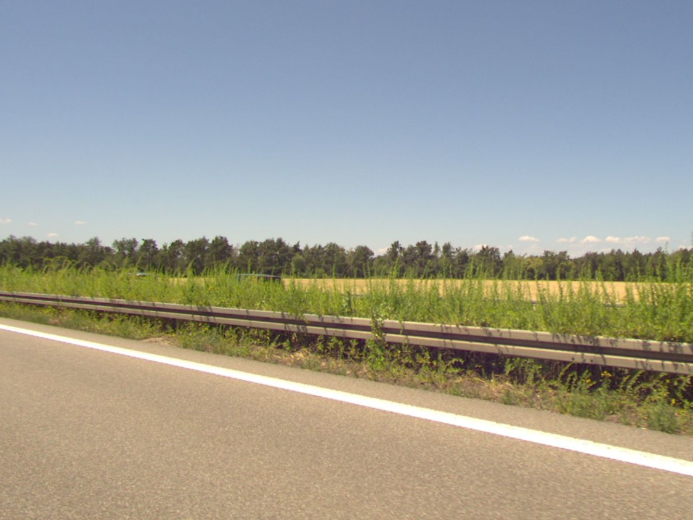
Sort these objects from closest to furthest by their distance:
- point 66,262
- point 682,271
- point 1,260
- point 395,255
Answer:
point 682,271 → point 395,255 → point 66,262 → point 1,260

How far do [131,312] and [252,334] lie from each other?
3974mm

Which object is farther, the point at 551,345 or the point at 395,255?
the point at 395,255

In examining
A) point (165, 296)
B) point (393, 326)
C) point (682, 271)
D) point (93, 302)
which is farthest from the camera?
point (93, 302)

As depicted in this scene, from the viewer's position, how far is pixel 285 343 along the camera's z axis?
1193 centimetres

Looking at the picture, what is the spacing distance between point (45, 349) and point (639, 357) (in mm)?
10366

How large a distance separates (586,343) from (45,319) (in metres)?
15.0

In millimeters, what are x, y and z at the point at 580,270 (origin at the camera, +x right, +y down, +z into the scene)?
(2794, 124, 7052)

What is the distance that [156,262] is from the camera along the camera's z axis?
51.2ft

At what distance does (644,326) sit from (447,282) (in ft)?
9.93

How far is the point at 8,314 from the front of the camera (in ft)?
64.9

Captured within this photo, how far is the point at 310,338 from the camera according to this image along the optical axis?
33.9 feet

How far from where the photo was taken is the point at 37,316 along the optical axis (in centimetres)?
1791

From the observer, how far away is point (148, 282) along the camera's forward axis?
16.0m

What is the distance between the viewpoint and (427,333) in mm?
8008

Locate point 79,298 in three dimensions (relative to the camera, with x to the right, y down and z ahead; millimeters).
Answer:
(-6781, 966, 16877)

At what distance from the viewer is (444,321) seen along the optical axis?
26.3 feet

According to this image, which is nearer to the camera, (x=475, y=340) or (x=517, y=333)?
(x=517, y=333)

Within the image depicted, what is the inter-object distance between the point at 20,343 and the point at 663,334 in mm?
11971

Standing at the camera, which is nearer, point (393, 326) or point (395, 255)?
point (393, 326)

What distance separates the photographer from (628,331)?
6087 mm

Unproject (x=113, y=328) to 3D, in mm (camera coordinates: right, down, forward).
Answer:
(-5281, 1537, 14994)

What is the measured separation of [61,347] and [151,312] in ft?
7.04
